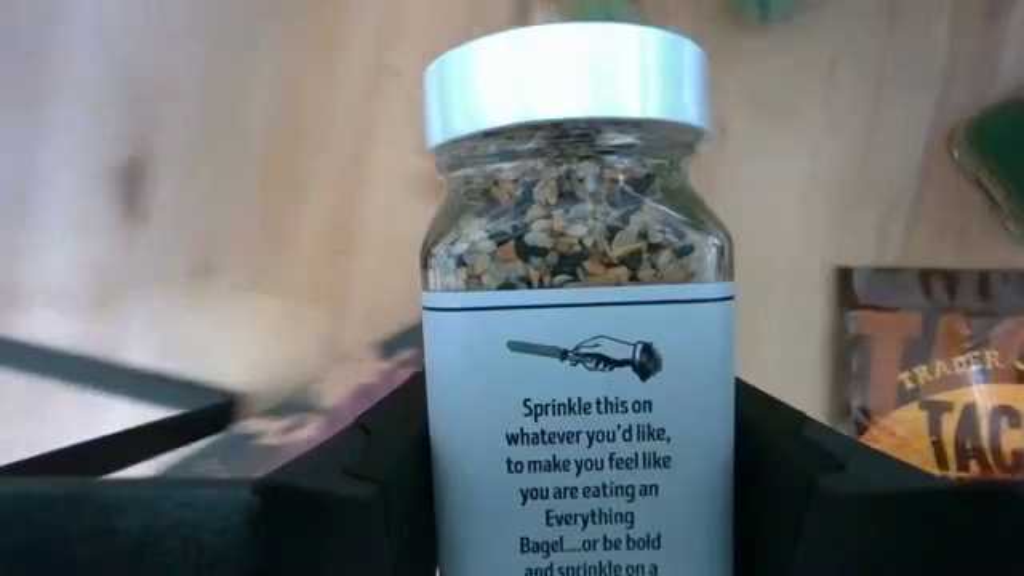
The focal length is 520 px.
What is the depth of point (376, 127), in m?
0.18
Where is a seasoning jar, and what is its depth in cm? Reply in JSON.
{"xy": [578, 258], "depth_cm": 6.8}
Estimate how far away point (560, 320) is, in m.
0.07
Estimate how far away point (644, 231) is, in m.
0.07
